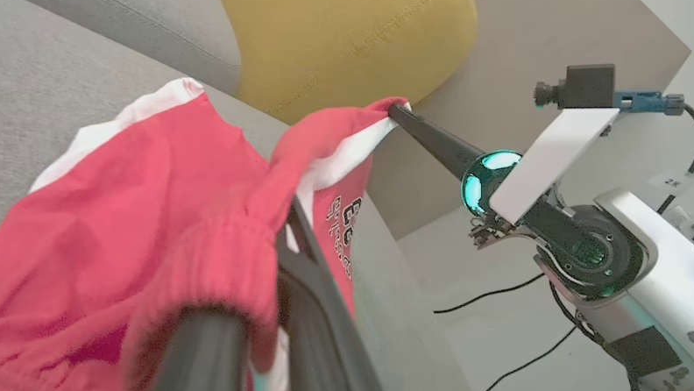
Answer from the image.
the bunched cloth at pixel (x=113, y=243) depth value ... 6.2 in
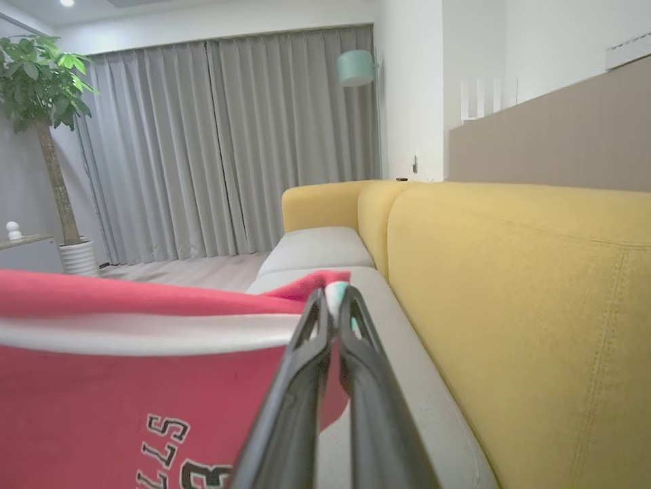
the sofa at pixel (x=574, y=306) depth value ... 13.2 in
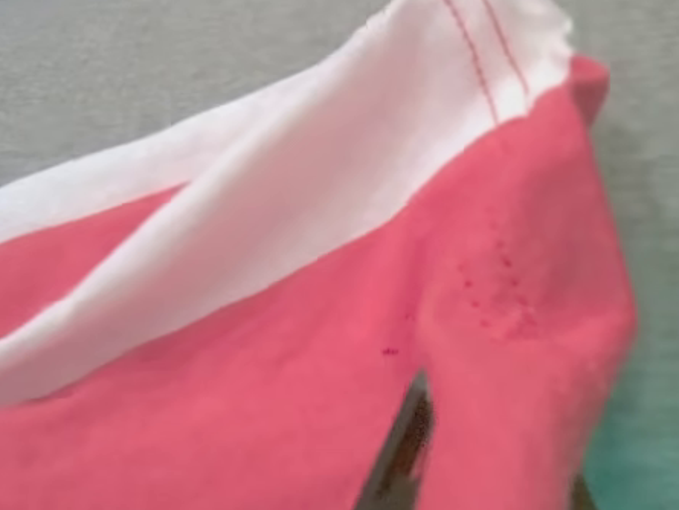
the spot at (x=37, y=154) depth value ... 7.0 in
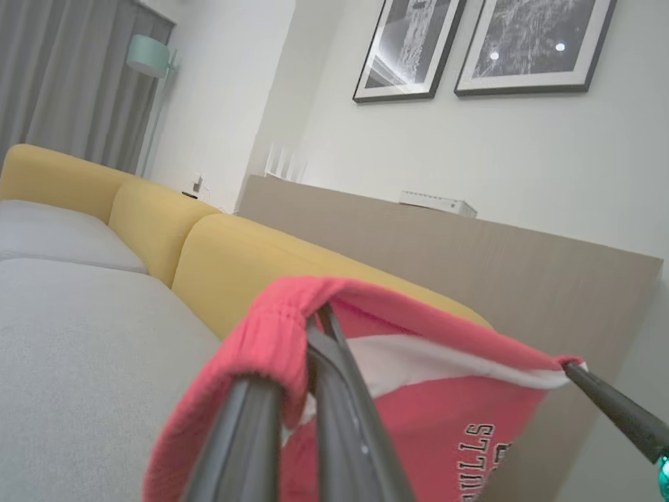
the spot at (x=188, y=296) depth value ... 47.9 in
